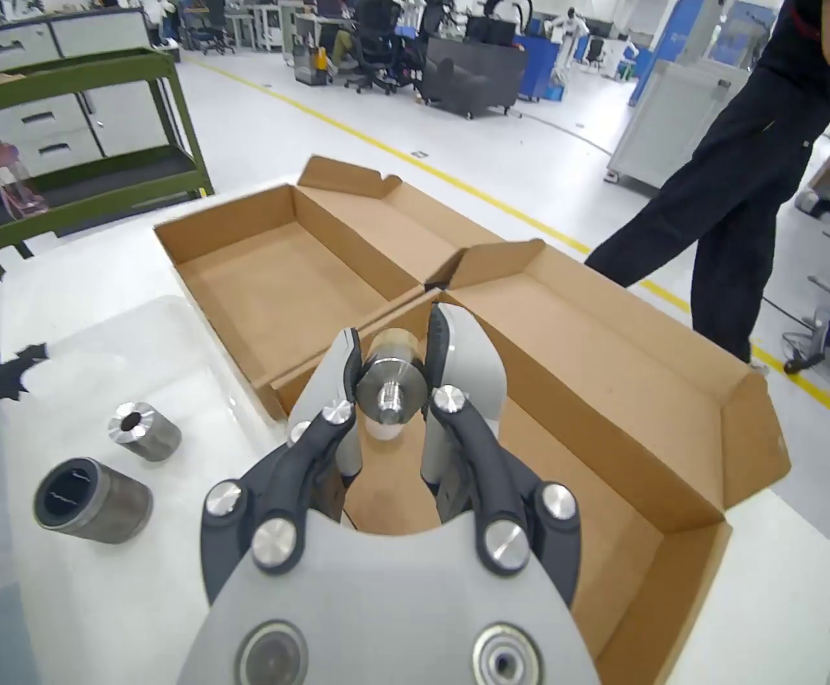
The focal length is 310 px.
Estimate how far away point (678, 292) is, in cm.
145.4
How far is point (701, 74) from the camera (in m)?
1.557
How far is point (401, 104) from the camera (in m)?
3.163
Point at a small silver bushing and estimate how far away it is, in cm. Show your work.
Pixel: (143, 431)
Endpoints: (115, 412), (175, 451)
Size in pixels = √((175 - 115)² + (451 - 412)²) = 72 px
Actual size ≈ 6.2 cm
Depth = focal length × actual size / size in pixels = 310 × 6.2 / 72 = 26.7 cm
